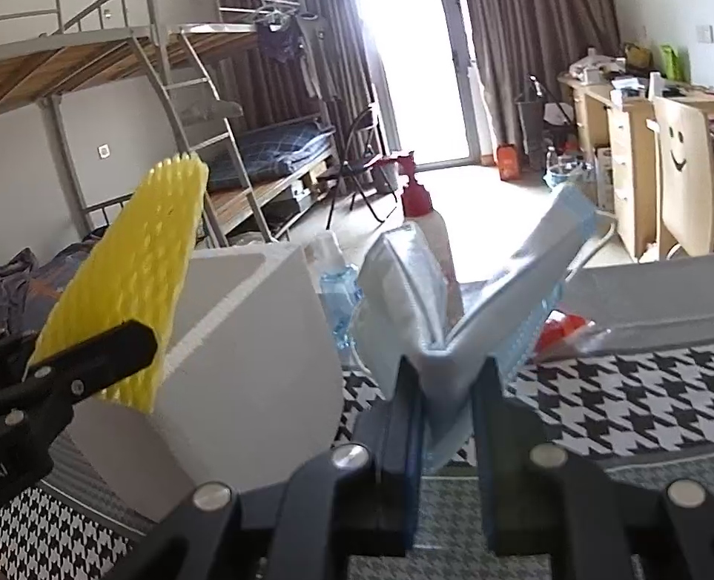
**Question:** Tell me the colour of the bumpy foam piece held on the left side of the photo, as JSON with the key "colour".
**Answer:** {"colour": "yellow"}

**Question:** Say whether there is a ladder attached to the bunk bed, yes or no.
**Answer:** Yes, a metal ladder is attached to the bunk bed.

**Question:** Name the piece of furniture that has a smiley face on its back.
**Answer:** A wooden chair

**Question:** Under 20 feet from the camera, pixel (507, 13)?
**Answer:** yep

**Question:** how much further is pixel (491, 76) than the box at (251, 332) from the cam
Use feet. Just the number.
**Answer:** 9.6

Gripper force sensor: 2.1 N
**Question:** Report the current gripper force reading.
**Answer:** 2.1 N

